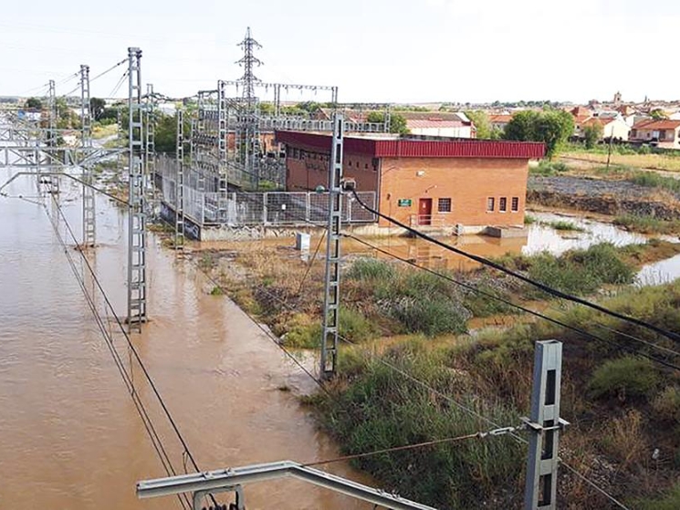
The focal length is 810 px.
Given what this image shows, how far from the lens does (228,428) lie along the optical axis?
14171mm

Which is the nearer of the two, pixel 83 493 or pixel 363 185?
pixel 83 493

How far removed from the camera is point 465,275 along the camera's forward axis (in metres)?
25.6

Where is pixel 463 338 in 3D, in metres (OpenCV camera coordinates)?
(2.72, 1.83, 17.90)

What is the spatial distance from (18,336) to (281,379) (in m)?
6.85

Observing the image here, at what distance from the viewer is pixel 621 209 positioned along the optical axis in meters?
44.1

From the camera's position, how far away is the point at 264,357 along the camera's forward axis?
716 inches

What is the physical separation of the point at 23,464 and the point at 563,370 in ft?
29.5

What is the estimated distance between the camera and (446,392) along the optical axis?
43.4 ft

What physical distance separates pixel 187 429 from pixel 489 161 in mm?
24865

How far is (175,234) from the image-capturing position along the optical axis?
101ft

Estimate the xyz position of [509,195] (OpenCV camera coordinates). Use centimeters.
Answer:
(770, -269, 3679)

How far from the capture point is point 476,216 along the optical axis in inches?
1423

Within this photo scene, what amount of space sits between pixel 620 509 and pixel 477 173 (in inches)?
1071

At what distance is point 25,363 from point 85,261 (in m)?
11.0

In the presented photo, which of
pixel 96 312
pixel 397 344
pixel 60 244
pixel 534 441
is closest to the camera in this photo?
pixel 534 441

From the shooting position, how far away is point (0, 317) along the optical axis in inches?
816

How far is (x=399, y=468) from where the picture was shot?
12.0m

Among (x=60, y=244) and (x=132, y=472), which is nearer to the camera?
(x=132, y=472)

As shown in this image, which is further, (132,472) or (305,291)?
(305,291)

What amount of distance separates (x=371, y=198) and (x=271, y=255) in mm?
7053

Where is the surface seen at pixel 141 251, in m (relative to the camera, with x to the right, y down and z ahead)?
(-4.77, -0.09, 19.50)

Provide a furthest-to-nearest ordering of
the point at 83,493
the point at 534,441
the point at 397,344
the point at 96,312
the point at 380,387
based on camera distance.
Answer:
the point at 96,312 → the point at 397,344 → the point at 380,387 → the point at 83,493 → the point at 534,441
